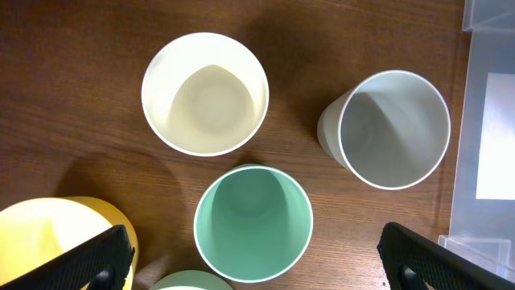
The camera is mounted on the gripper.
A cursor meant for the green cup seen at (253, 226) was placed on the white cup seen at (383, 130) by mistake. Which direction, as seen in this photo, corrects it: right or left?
Left.
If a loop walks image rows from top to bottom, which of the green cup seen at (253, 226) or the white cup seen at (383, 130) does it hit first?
The white cup.
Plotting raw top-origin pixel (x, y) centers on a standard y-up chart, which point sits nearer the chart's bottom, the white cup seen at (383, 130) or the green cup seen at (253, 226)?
The white cup.
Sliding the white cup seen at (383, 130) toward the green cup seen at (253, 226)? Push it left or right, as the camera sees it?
Left.
